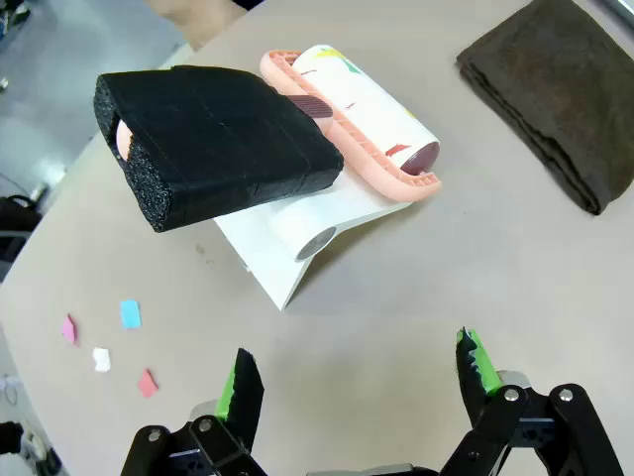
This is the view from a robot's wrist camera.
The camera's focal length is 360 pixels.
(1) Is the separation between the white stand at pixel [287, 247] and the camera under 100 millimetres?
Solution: no
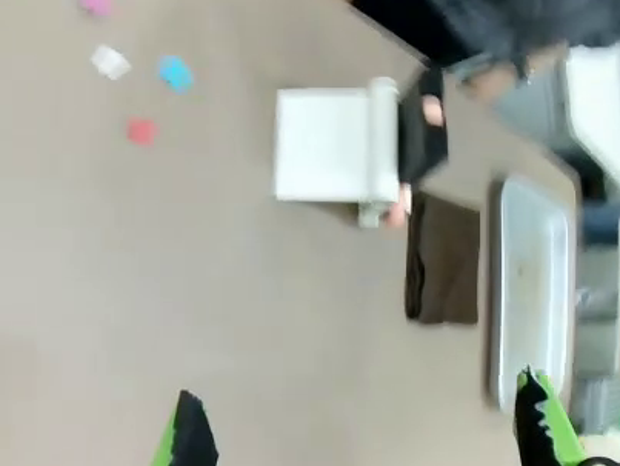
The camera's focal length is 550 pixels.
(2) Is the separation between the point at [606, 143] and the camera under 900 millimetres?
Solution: no
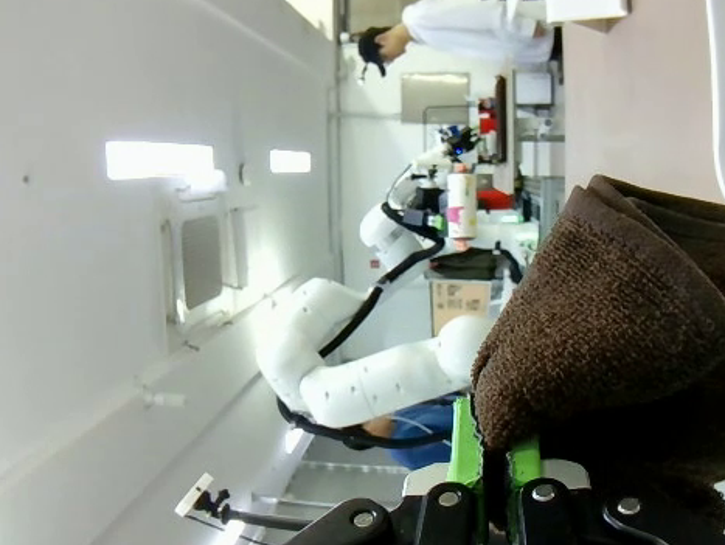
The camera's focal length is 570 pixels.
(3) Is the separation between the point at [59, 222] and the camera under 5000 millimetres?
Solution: yes
